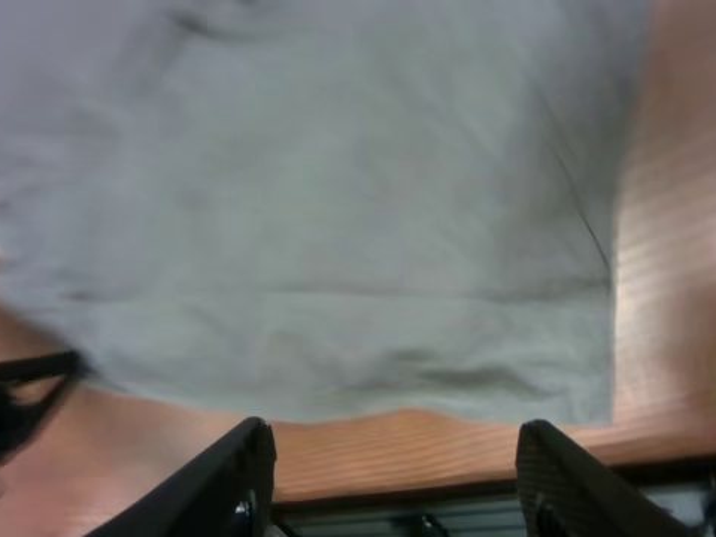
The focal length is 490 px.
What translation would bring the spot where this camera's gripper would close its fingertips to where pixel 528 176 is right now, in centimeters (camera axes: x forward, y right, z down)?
(15.1, 8.2, -8.2)

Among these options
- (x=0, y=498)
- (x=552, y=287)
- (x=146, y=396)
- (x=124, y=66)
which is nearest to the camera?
(x=552, y=287)

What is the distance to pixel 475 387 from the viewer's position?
1.078 feet

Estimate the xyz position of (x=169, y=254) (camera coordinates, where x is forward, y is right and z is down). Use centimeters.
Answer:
(38.2, -14.4, -1.1)

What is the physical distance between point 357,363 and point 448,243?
0.418ft

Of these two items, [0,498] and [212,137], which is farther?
[0,498]

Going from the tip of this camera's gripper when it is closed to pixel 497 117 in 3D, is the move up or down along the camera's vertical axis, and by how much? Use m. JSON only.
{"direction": "up", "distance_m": 0.110}

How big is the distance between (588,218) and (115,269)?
36.6cm

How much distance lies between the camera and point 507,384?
31.7 centimetres

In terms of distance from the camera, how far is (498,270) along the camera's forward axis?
0.917 feet

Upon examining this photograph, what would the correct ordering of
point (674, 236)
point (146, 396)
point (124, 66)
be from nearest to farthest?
1. point (674, 236)
2. point (124, 66)
3. point (146, 396)

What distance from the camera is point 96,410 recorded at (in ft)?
1.85

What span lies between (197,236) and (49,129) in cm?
13.1

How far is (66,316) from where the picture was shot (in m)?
0.48

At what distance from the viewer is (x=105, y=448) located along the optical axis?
60.5 cm

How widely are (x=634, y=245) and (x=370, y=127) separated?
15.4 cm

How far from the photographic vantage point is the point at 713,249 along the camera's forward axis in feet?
0.74

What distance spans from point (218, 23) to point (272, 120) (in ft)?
0.19

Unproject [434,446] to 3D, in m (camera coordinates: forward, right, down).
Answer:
(0.378, 0.061, 0.140)

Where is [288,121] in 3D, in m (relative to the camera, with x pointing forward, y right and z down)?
(0.285, -0.040, -0.086)

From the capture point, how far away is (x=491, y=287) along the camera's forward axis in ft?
0.94

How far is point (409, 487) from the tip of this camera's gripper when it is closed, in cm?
35.8

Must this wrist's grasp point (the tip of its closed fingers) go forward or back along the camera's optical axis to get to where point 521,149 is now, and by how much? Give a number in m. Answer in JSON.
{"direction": "forward", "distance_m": 0.146}

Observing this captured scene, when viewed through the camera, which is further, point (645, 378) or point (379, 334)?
point (379, 334)

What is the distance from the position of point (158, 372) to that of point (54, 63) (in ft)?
0.90

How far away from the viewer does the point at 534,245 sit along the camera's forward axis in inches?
10.34

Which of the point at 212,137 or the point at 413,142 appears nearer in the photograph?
the point at 413,142
